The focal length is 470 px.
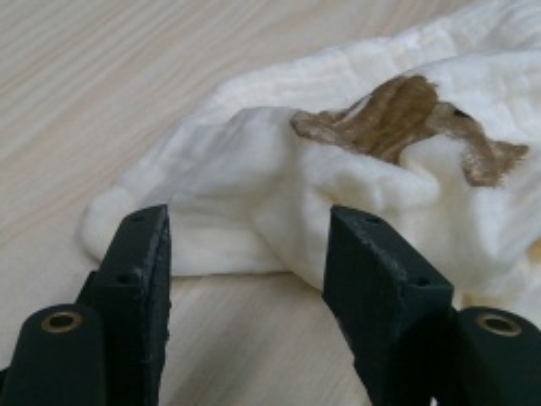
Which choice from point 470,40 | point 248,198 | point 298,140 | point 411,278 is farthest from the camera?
point 470,40

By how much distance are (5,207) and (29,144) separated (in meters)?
0.03

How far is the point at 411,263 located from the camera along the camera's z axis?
7.8 cm

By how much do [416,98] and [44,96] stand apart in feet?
0.43

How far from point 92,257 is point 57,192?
0.091 feet

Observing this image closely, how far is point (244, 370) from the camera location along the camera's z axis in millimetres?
131

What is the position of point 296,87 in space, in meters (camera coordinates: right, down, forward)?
(0.009, -0.044, 0.185)

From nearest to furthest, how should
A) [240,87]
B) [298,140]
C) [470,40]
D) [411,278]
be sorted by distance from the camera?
[411,278]
[298,140]
[240,87]
[470,40]

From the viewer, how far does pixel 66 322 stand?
6.5cm

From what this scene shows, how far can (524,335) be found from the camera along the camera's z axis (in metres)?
0.07

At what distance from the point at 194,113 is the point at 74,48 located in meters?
0.06

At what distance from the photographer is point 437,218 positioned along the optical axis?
0.12 meters

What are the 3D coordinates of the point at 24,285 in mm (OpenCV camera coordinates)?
(-74, 25, 133)

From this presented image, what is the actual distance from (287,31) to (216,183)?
0.10m

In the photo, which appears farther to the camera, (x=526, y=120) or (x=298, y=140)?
(x=526, y=120)

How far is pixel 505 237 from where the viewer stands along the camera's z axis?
0.414ft

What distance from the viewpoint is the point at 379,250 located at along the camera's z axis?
8.1 centimetres

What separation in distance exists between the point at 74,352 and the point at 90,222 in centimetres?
9.3

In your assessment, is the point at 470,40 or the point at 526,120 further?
the point at 470,40

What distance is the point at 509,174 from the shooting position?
0.13m

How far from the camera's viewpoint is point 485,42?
0.670 ft

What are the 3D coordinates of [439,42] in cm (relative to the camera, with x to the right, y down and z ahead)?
(6.9, -6.6, 20.6)
